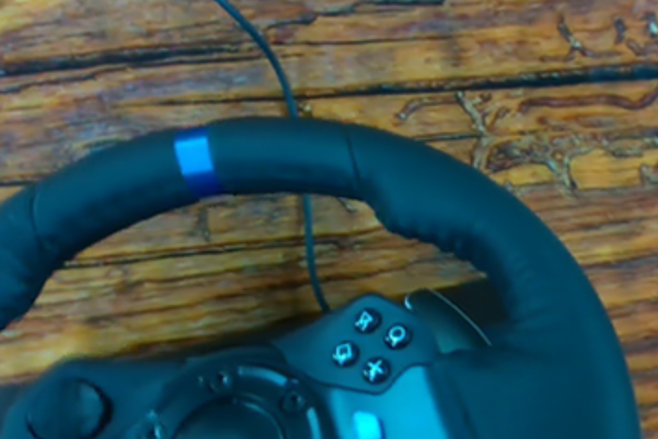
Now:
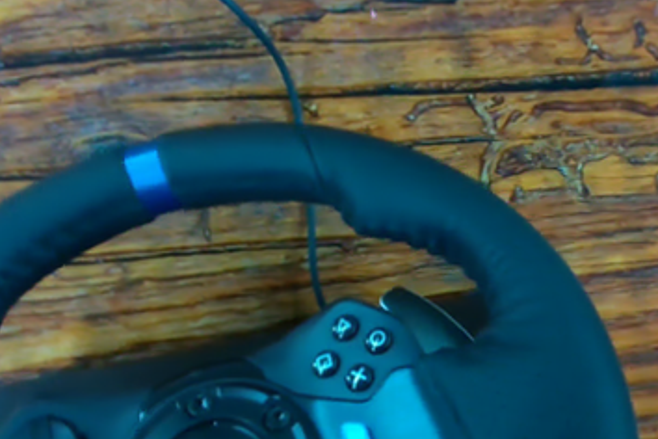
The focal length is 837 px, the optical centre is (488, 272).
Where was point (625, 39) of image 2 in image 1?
[606, 36]
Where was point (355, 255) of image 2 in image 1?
[351, 252]
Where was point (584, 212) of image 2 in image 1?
[572, 206]
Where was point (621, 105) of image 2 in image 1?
[605, 99]
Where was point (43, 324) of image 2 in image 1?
[45, 328]
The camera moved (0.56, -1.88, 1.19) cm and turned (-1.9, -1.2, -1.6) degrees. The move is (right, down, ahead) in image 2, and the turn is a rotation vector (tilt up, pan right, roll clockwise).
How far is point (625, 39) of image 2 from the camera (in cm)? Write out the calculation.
In image 1: (606, 36)
Lens distortion: small
Without the rotation = (606, 36) rotated by (1.9, 1.2, 1.6) degrees = (632, 9)
Parallax in y = 9 - 39 = -30 px
Pixels from centre = 9 - 272 = -263 px
Depth = (focal length * move down - pixels from centre * move ahead) / parallax = (837 * (-1.88) - (-263) * 1.19) / (-30) = (-1573.56 - (-312.97)) / (-30) = -1260.59 / (-30) = 42.0 cm
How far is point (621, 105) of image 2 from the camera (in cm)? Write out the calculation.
In image 1: (605, 99)
Lens distortion: small
Without the rotation = (605, 99) rotated by (1.9, 1.2, 1.6) degrees = (629, 73)
Parallax in y = 73 - 105 = -32 px
Pixels from centre = 73 - 272 = -199 px
Depth = (focal length * move down - pixels from centre * move ahead) / parallax = (837 * (-1.88) - (-199) * 1.19) / (-32) = (-1573.56 - (-236.81)) / (-32) = -1336.75 / (-32) = 41.8 cm
